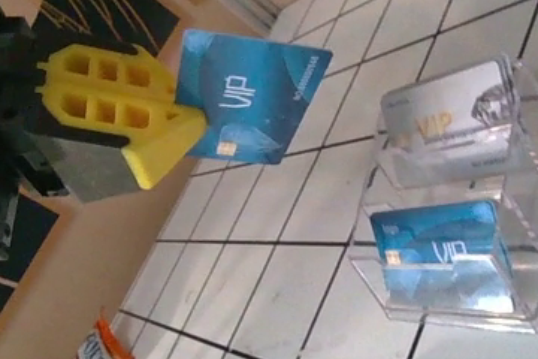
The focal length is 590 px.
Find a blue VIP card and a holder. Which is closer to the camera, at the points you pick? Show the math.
Blue VIP card: pixel (253, 87), depth ≈ 22.9 cm
Holder: pixel (517, 166), depth ≈ 29.1 cm
Depths: 22.9 < 29.1
Closer to the camera: blue VIP card
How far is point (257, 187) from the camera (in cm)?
61.2
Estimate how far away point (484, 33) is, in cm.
43.8
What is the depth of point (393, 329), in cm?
35.0
